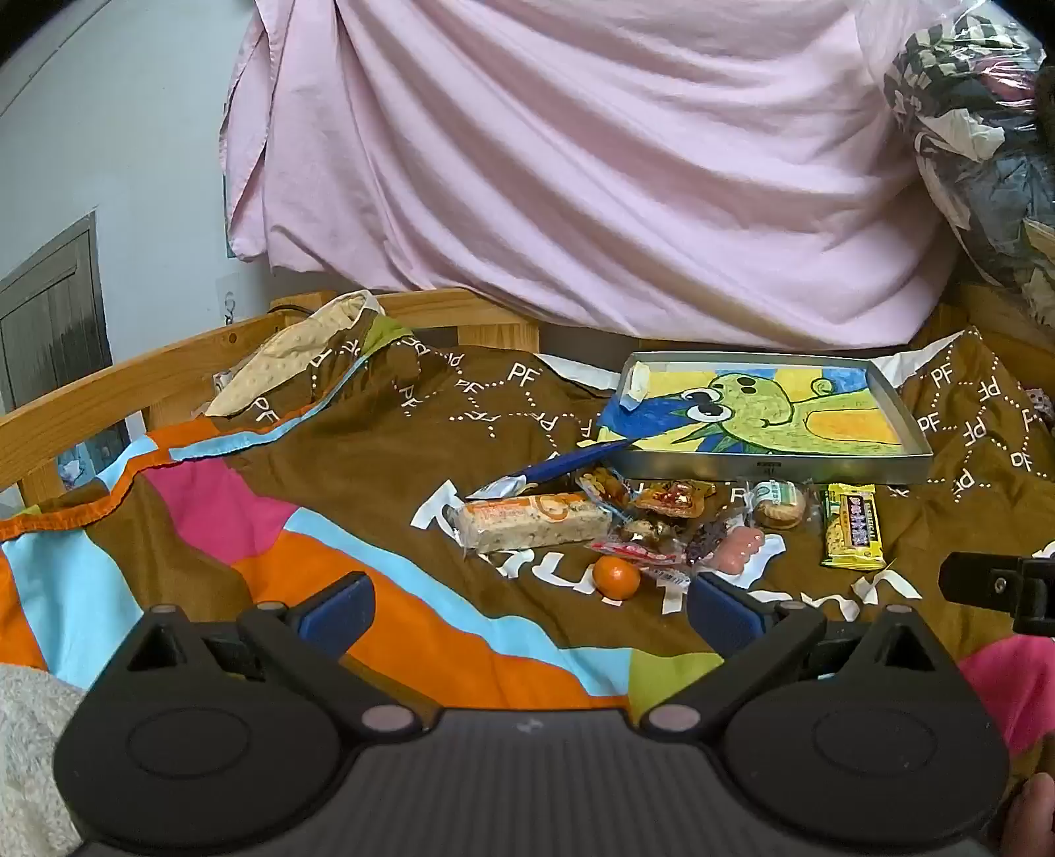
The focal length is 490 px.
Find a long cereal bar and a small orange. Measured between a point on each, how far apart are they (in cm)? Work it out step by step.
Long cereal bar: pixel (535, 525), depth ≈ 36.6 cm
Small orange: pixel (617, 577), depth ≈ 31.7 cm
Gap across the image ≈ 6.2 cm
Depth gap = 36.6 - 31.7 = 4.9 cm
Straight-line distance = √(gap across the image² + depth gap²) = √(6.2² + 4.9²) = 7.9 cm
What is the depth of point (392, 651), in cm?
23.7
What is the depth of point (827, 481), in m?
0.416
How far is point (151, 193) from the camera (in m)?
0.681
